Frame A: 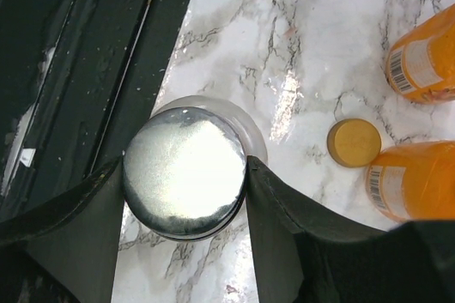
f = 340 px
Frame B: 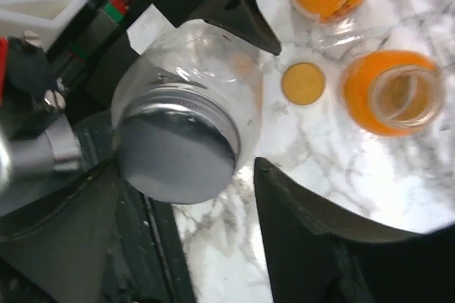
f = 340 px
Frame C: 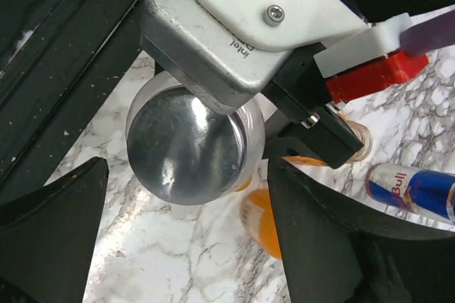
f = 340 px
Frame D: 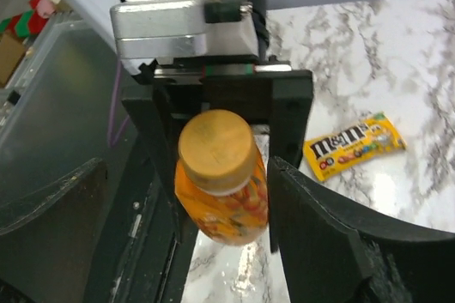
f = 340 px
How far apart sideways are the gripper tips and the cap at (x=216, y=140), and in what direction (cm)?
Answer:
1.5 cm to the right
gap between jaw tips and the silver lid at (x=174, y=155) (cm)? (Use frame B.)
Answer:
1.6 cm
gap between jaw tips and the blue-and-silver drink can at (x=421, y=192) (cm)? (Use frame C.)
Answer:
32.2 cm
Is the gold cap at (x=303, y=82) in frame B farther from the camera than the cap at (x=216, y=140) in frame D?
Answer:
yes
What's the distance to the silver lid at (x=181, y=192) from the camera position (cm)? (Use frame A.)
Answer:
12.9 cm
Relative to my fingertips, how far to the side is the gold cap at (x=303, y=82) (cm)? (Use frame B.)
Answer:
10.3 cm to the right
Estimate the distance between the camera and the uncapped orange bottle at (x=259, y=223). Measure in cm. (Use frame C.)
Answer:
34.2 cm
